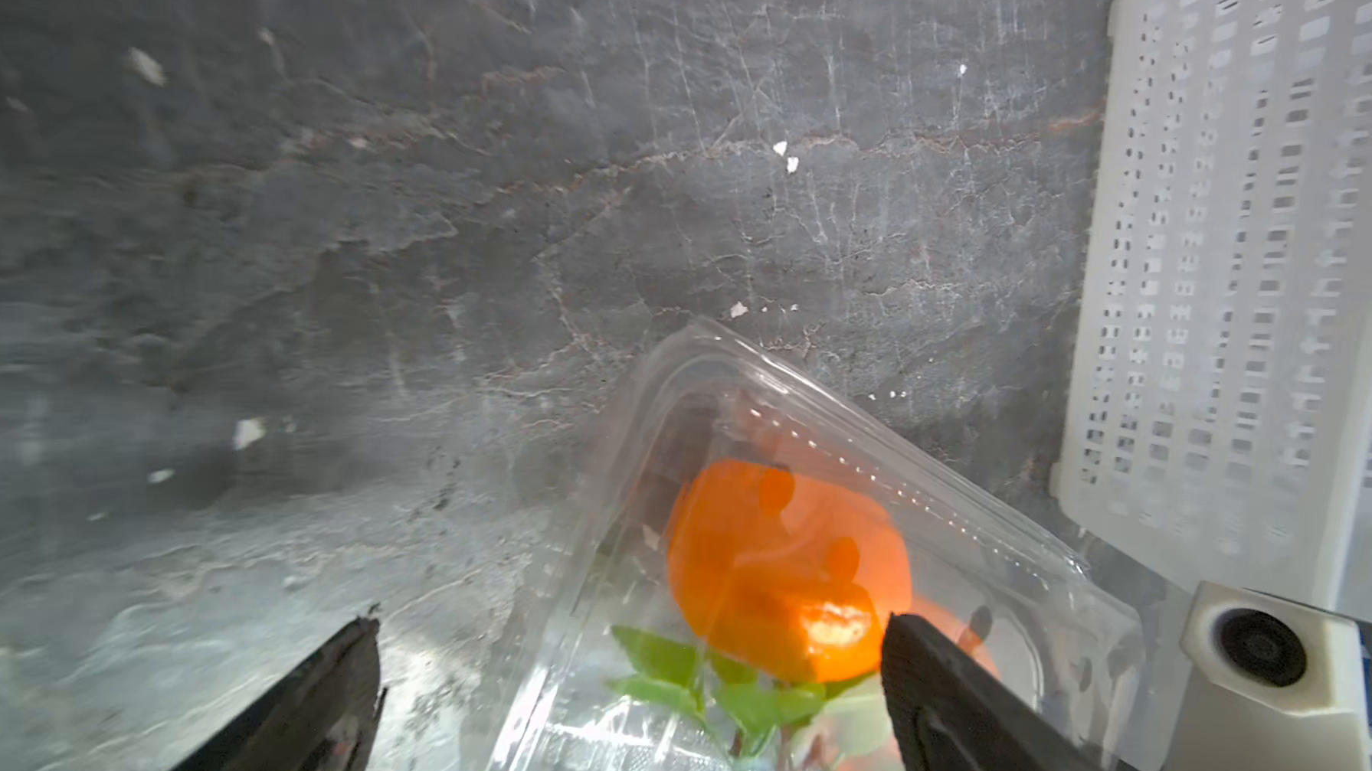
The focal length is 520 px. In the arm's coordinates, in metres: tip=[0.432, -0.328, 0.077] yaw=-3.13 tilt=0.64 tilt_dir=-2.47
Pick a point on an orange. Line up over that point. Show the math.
Orange: pixel (797, 627)
Spot straight below the gripper: (530, 539)
Offset right in the image ≈ 0.043 m
Offset up in the image ≈ -0.007 m
Image right, in the arm's axes = (cos(yaw), sin(yaw)) = (cos(-3.13), sin(-3.13)) = (-1.000, -0.012)
Image up, in the arm's axes = (-sin(yaw), cos(yaw)) = (0.012, -1.000)
Move = offset right * image right + offset up * image up = 0.043 * (-1.000, -0.012) + (-0.007) * (0.012, -1.000) = (-0.043, 0.006) m
New position = tip + move = (0.432, -0.328) + (-0.043, 0.006) = (0.389, -0.322) m
Length of the move = sqrt((-0.043)^2 + 0.006^2) = 0.043 m
Lined up before moving (within 0.02 m)? 0.043 >= 0.02, so no
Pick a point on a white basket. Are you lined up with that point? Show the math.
White basket: pixel (1211, 468)
Spot straight below the gripper: (530, 539)
Offset right in the image ≈ 0.284 m
Offset up in the image ≈ -0.006 m (as if seen from straight overhead; perspective puts the point's pixel above the landing spot)
Image right, in the arm's axes = (cos(yaw), sin(yaw)) = (cos(-3.13), sin(-3.13)) = (-1.000, -0.012)
Image up, in the arm's axes = (-sin(yaw), cos(yaw)) = (0.012, -1.000)
Move = offset right * image right + offset up * image up = 0.284 * (-1.000, -0.012) + (-0.006) * (0.012, -1.000) = (-0.284, 0.003) m
New position = tip + move = (0.432, -0.328) + (-0.284, 0.003) = (0.148, -0.325) m
Length of the move = sqrt((-0.284)^2 + 0.003^2) = 0.284 m
Lined up (within 0.02 m)? 0.284 >= 0.02, so no
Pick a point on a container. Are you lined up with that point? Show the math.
Container: pixel (608, 768)
Spot straight below the gripper: (530, 539)
Offset right in the image ≈ 0.026 m
Offset up in the image ≈ -0.080 m
Image right, in the arm's axes = (cos(yaw), sin(yaw)) = (cos(-3.13), sin(-3.13)) = (-1.000, -0.012)
Image up, in the arm's axes = (-sin(yaw), cos(yaw)) = (0.012, -1.000)
Move = offset right * image right + offset up * image up = 0.026 * (-1.000, -0.012) + (-0.080) * (0.012, -1.000) = (-0.027, 0.080) m
New position = tip + move = (0.432, -0.328) + (-0.027, 0.080) = (0.405, -0.248) m
Length of the move = sqrt((-0.027)^2 + 0.080^2) = 0.084 m
Lined up (within 0.02 m)? 0.084 >= 0.02, so no
